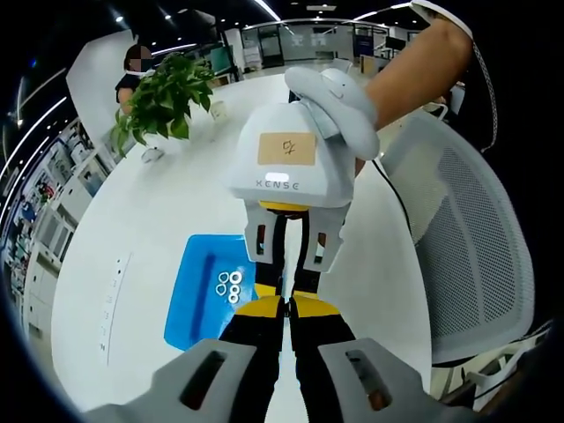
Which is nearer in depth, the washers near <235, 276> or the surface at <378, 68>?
the washers near <235, 276>
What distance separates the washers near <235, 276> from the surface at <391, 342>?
about 24.5 cm
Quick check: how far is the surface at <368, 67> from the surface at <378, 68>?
about 27.8 cm
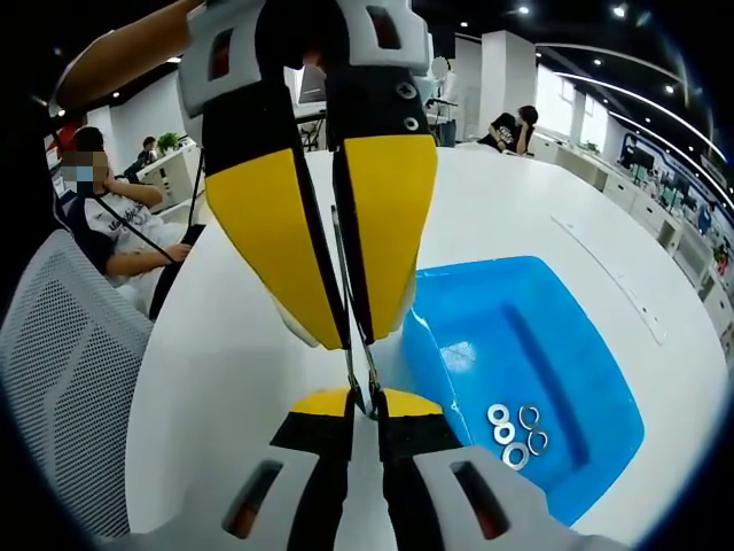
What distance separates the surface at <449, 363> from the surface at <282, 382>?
about 11.4 cm
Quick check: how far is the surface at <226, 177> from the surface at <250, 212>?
about 1.0 cm
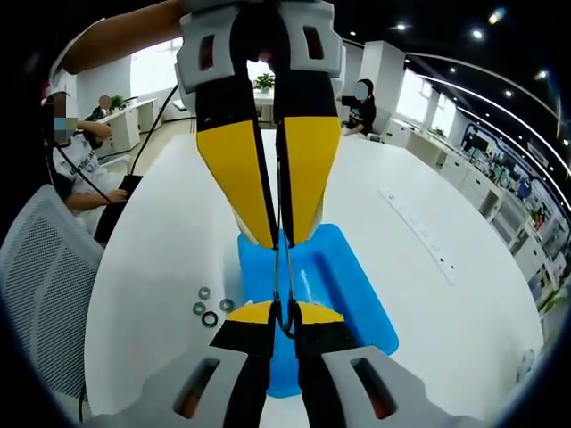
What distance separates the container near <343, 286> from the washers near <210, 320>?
about 15.7 cm
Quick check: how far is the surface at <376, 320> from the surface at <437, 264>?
about 23.0 cm
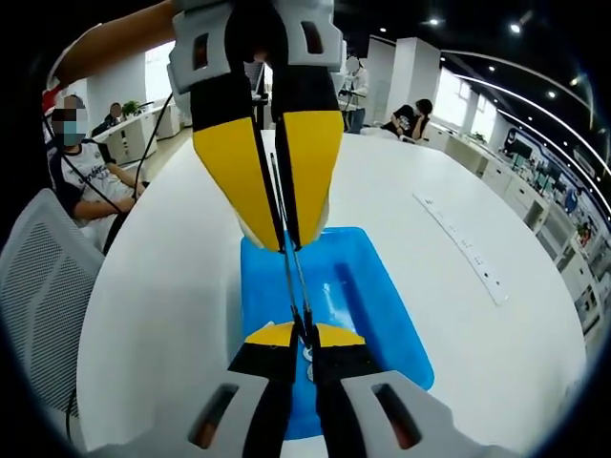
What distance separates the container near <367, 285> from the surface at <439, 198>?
about 36.0 cm
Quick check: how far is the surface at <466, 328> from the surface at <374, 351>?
about 13.6 cm
